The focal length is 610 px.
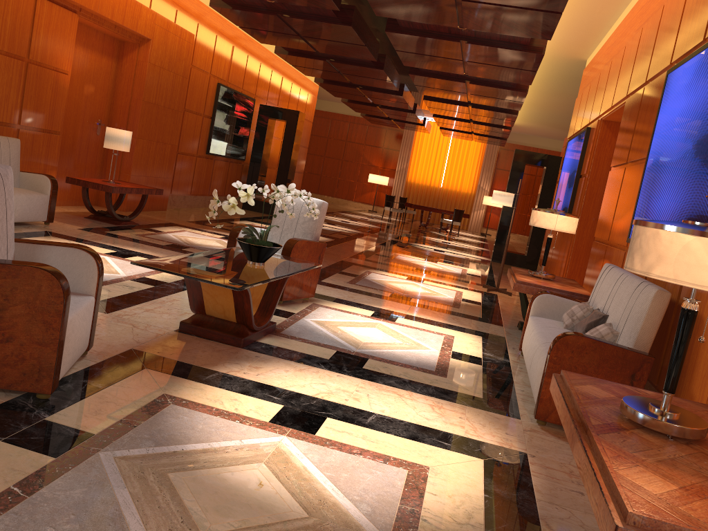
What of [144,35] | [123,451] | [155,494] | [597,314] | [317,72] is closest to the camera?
[155,494]

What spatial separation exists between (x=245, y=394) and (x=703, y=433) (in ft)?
6.99

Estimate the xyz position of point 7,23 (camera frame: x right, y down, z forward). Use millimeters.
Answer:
(-3941, -2476, 6963)

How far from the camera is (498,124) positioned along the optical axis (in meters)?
15.8

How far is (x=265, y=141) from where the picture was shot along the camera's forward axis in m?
14.4

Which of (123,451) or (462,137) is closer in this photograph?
(123,451)

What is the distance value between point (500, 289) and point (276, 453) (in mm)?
6673

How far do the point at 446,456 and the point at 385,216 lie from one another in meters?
20.5

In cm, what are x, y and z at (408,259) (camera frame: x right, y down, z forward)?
(96, 33, 1079)

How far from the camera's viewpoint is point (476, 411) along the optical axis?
3673mm

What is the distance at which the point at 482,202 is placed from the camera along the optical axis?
23.9 metres

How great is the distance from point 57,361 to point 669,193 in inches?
157

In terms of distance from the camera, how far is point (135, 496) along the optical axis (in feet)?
7.00

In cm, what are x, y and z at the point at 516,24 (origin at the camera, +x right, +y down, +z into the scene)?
(185, -246, 698)

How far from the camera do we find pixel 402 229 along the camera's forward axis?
1796cm

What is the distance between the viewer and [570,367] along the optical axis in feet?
11.6

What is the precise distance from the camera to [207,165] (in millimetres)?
12706

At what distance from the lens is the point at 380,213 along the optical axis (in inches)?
996

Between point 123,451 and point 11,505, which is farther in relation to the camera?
point 123,451

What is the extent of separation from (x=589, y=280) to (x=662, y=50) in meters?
2.44

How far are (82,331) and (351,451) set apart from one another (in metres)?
1.45

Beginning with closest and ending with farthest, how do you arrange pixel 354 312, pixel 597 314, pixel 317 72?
pixel 597 314
pixel 354 312
pixel 317 72

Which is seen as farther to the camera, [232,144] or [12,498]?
[232,144]
